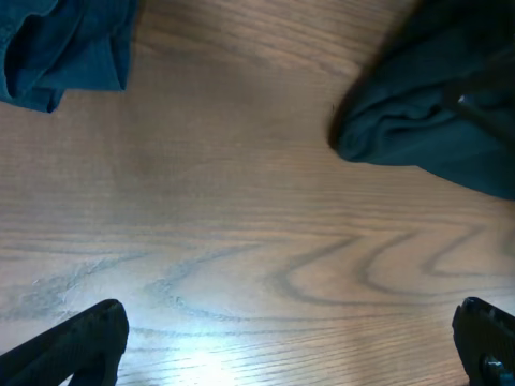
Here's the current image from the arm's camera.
Input: Looking down from my wrist, is the navy-blue garment at pixel column 33, row 48 off to my left? Yes or no?
Output: Yes
Input: What vertical correction in the tool frame aligns the tool tip with the navy-blue garment at pixel column 33, row 48? No need to be exact.
Output: Up: 6 cm
Input: how far left or right do the fingers have to go to be in line with the black garment at pixel column 400, row 130
No need to be exact.
Output: Right: 12 cm
Input: How far does the hand have to reach forward to get level with the black garment at pixel column 400, row 130? No need to be exact.
Output: 32 cm
Input: How deep is the navy-blue garment at pixel column 33, row 48 relative to the fingertips, in the gripper's pointing direction? No need to be exact.
Output: 19 cm
